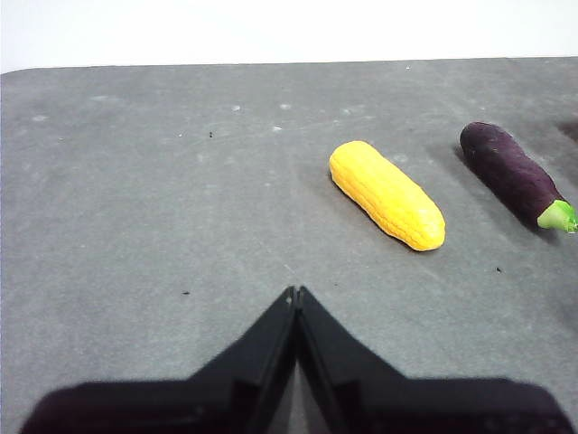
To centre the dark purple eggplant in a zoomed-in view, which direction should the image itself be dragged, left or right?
Left.
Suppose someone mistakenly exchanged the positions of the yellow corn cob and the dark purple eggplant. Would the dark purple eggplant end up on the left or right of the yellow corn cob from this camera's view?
Left.
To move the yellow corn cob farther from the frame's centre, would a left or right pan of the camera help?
Left.
